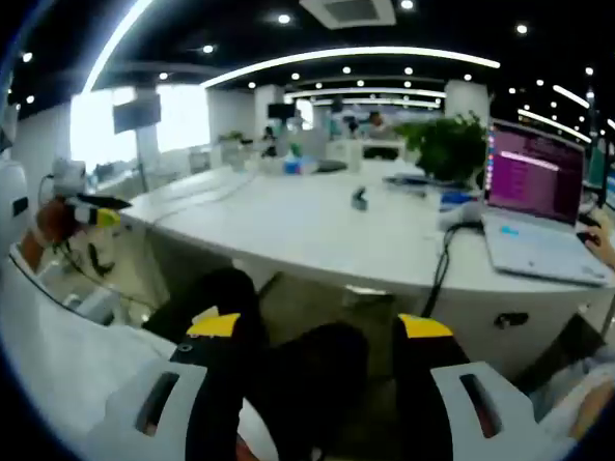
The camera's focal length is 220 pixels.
How far is point 168,68 from me, looking through this camera?
(a) 11.23 m
(b) 22.55 m
(c) 5.59 m
(d) 2.78 m
=> (d)
Is it more than 1.2 m from the camera to point 188,56?
(a) No
(b) Yes
=> (b)
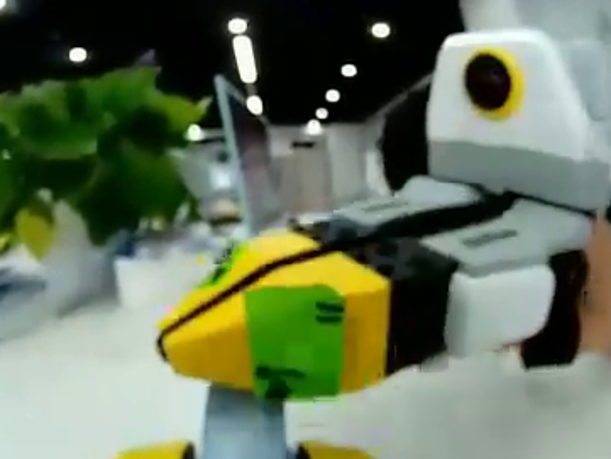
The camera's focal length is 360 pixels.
How far is point 247,163 from me, looking through this camera?
(a) 0.23 m
(b) 0.50 m
=> (b)
Is it more than 0.031 m from the camera to point 517,273?
(a) Yes
(b) No
=> (a)
